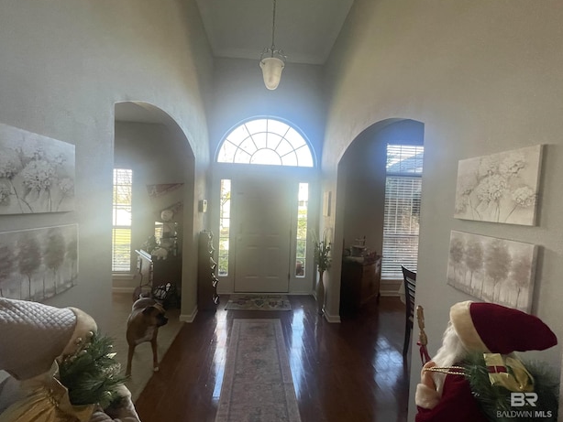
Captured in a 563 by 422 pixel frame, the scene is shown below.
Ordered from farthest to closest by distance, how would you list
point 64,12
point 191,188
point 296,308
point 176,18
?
point 296,308 → point 191,188 → point 176,18 → point 64,12

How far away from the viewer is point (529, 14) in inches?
41.6

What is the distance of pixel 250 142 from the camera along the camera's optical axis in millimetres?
4536

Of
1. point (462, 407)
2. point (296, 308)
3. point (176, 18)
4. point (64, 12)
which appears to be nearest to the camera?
point (462, 407)

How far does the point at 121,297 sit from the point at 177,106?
3.22 m

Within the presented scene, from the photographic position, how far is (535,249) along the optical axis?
996mm

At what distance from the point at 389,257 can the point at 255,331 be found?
2.79 m

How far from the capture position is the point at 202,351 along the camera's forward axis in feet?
8.98

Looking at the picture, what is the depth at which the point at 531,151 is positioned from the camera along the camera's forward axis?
102 cm

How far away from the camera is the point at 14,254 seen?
0.94 m

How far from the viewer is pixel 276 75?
2746mm

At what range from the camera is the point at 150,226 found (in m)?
4.38

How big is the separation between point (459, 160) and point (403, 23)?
4.25 ft

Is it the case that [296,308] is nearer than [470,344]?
No

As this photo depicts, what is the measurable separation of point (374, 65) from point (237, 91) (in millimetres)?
2528

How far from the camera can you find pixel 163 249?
12.3 feet

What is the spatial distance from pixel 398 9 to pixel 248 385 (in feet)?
10.8

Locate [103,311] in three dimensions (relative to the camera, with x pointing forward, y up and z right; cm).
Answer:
(151, -58, -103)

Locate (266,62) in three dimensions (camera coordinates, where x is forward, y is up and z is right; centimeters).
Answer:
(267, 149, -15)

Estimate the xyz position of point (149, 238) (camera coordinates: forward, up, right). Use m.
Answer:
(3.99, -0.42, -2.00)

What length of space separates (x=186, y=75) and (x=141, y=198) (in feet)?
7.62

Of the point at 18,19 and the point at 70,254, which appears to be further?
the point at 70,254

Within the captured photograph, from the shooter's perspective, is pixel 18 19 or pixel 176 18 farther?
pixel 176 18
